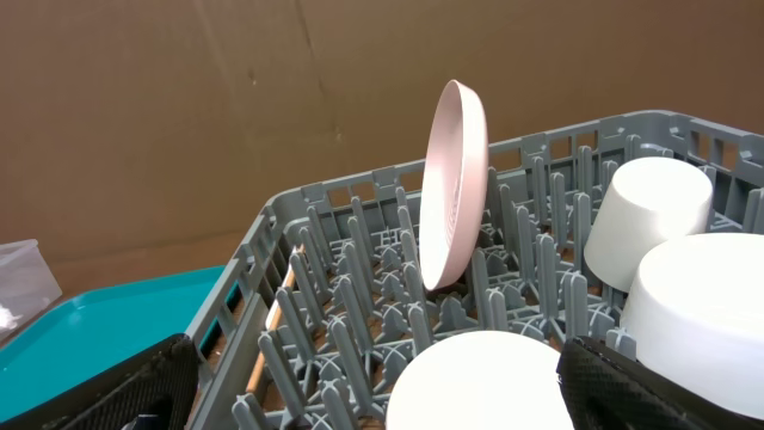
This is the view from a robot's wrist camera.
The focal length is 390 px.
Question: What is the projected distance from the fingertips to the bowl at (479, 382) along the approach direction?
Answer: 6.6 centimeters

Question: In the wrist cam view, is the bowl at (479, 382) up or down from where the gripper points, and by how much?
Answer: 8.2 centimeters down

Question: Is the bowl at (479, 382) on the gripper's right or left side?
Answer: right

